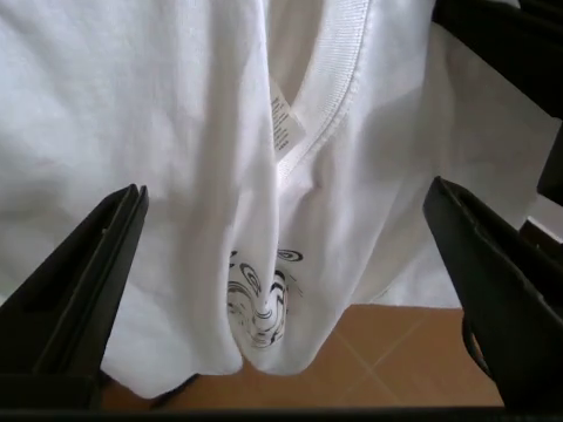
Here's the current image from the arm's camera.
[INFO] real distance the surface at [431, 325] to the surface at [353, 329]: 0.27m.
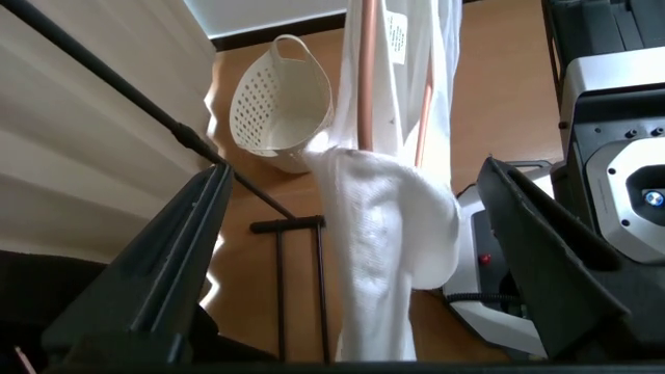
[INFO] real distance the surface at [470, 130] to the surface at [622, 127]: 0.97m.
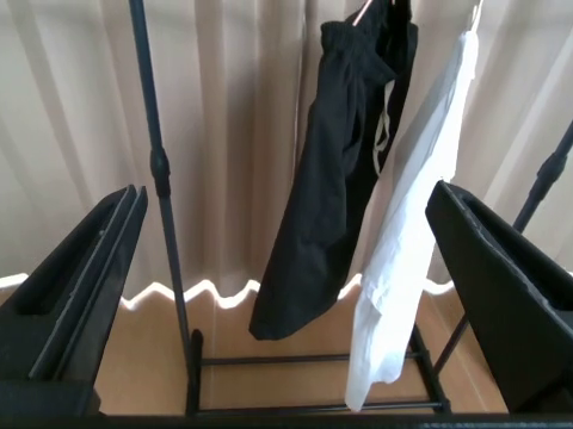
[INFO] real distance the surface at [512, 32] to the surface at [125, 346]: 1.53m.
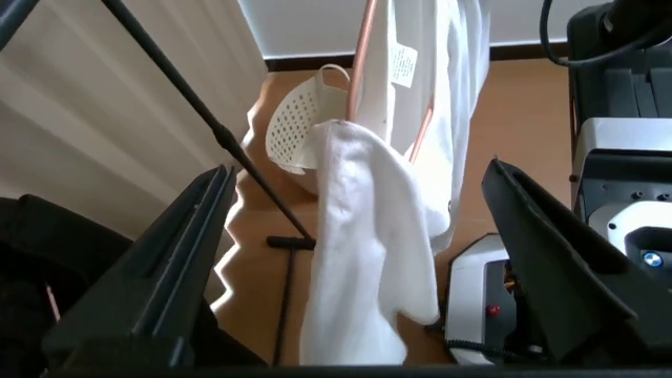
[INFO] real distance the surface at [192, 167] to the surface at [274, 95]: 0.77m.
